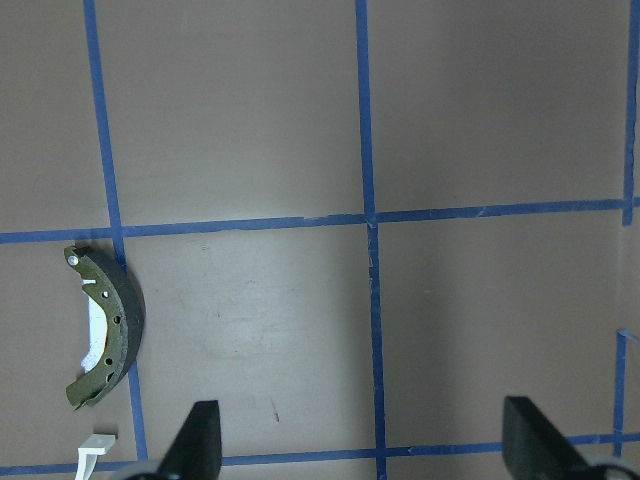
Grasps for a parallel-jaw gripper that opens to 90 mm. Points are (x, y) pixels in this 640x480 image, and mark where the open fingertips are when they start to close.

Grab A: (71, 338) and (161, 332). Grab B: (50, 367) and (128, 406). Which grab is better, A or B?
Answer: A

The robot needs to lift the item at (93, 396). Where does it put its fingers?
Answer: [[81, 323], [152, 328]]

